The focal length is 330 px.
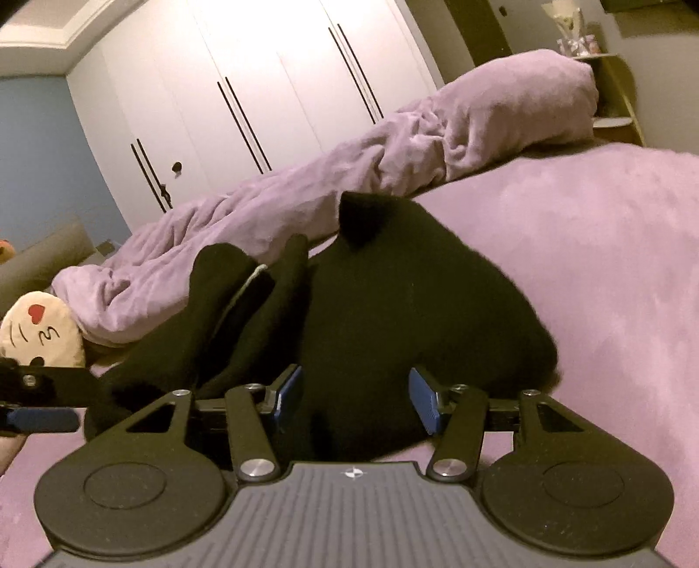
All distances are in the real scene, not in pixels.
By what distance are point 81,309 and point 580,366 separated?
855 millimetres

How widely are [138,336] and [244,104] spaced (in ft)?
6.159

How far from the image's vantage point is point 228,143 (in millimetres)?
1918

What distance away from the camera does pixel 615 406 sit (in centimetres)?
10.9

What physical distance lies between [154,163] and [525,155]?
7.861ft

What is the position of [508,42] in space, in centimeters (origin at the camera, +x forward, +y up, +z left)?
(213.2, 239.0, -146.0)

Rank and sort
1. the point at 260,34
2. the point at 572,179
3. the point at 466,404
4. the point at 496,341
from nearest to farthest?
the point at 466,404, the point at 496,341, the point at 572,179, the point at 260,34

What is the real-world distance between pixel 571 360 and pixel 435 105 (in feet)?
1.789

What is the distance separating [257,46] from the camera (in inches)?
63.77

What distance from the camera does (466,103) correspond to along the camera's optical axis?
458 millimetres

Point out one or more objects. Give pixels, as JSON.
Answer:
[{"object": "plush toy", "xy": [39, 332]}, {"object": "black garment", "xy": [393, 315]}]

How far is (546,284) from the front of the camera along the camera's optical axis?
0.207 metres

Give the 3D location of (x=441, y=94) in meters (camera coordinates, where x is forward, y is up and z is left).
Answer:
(0.513, 0.376, -0.164)

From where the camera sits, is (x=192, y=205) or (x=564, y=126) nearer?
(x=564, y=126)

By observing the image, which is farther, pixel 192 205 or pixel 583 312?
pixel 192 205

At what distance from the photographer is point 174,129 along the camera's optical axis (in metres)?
1.833

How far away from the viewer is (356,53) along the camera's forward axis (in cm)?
167.7

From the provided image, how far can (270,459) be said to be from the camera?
59 mm
